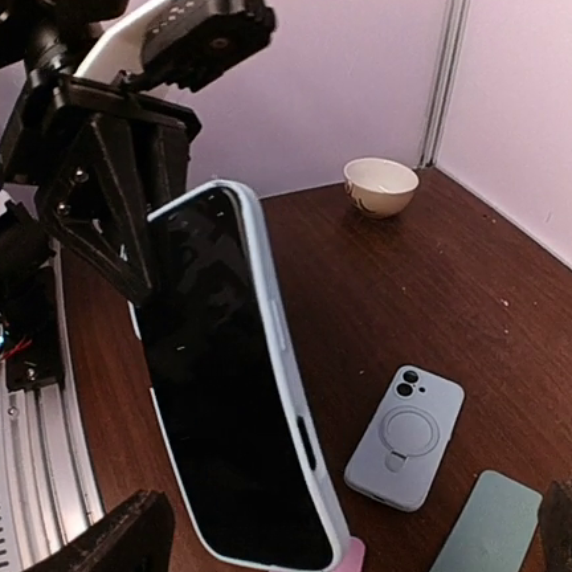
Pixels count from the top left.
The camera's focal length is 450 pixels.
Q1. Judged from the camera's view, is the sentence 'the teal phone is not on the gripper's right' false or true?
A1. false

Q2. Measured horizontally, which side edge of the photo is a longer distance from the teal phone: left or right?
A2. left

